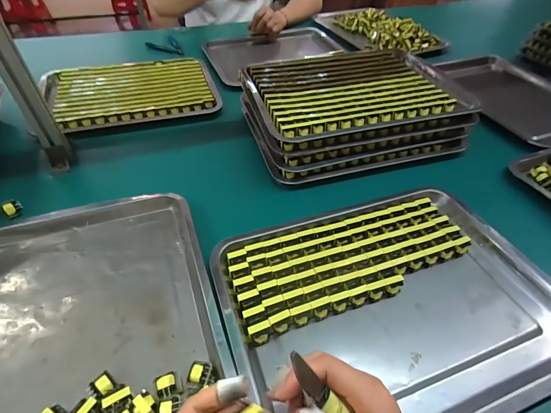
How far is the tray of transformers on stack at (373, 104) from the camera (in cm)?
60.6
